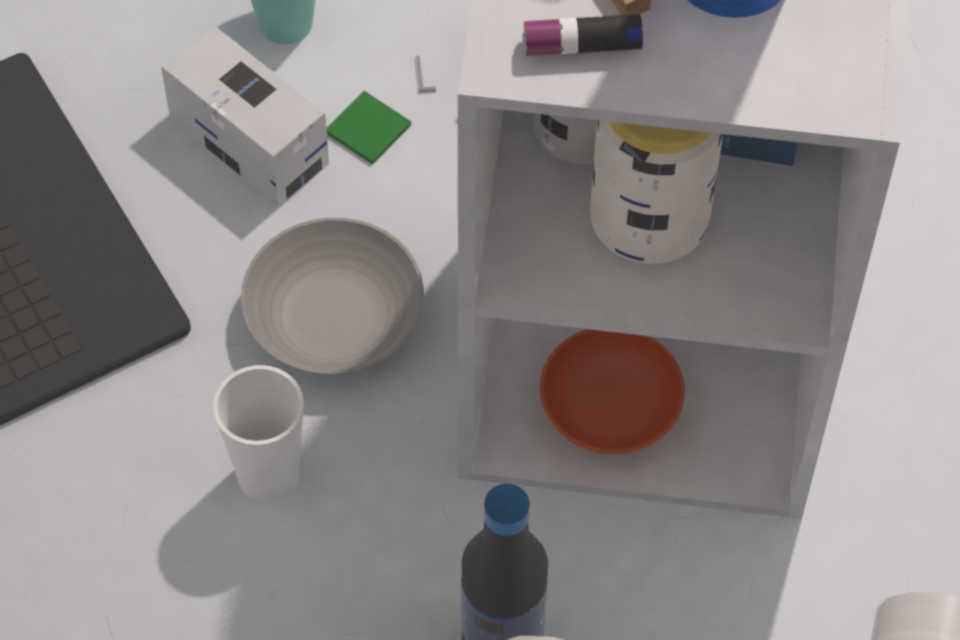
Input: ok so point (x=751, y=241) and the box located at (x=246, y=115), which one is further away from the camera in this shot
Return JSON.
Output: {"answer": "box located at (x=246, y=115)"}
Input: What distance separates point (x=684, y=354) from the camera in m? Return JSON.
Output: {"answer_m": 2.0}
Input: How far does the bottle located at (x=504, y=572) lie from the point of view of this shot in m? Return JSON.
Output: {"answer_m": 1.7}
Input: Depth of the bowl located at (x=332, y=295) from the viewer in m? Return JSON.
Output: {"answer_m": 2.0}
Input: Report the depth value at the cup located at (x=261, y=417). Use m. Return JSON.
Output: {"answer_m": 1.9}
Input: farther from camera: point (x=143, y=268) or point (x=489, y=584)? Return JSON.
Output: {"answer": "point (x=143, y=268)"}
Input: Tell me the distance between the camera and point (x=622, y=488). Use m. Return JSON.
Output: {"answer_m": 1.9}
